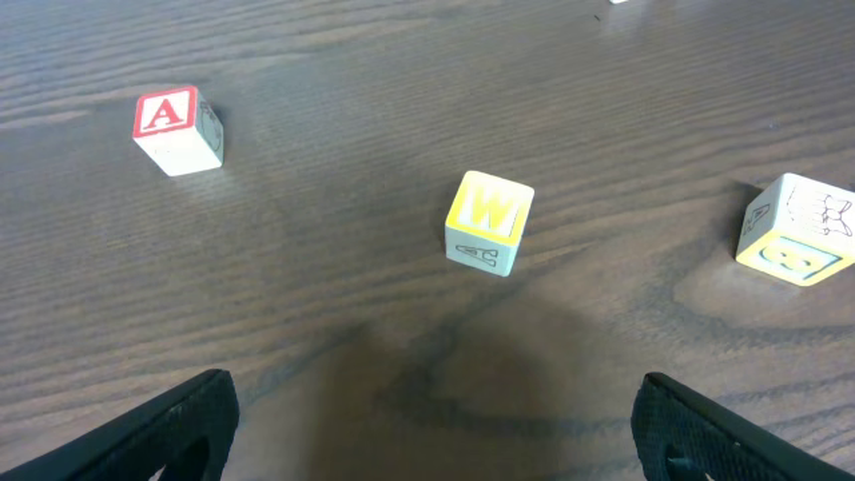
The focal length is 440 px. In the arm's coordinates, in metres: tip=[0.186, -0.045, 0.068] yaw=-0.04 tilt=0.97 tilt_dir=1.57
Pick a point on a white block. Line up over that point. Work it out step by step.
White block: pixel (796, 241)
Spot straight below the gripper: (438, 432)
Error right in the picture ≈ 0.139 m
Error up in the picture ≈ 0.066 m
Picture right, in the arm's axes = (cos(yaw), sin(yaw)) = (cos(-0.04), sin(-0.04)) = (0.999, -0.040)
Picture up, in the arm's axes = (-sin(yaw), cos(yaw)) = (0.040, 0.999)
Move = error right × picture right + error up × picture up = 0.139 × (0.999, -0.040) + 0.066 × (0.040, 0.999) = (0.142, 0.060) m
Goal = tip + move = (0.186, -0.045) + (0.142, 0.060) = (0.328, 0.015) m
Distance to move = √(0.142² + 0.060²) = 0.154 m
Lined up before the move (within 0.02 m)? 0.154 ≥ 0.02, so no
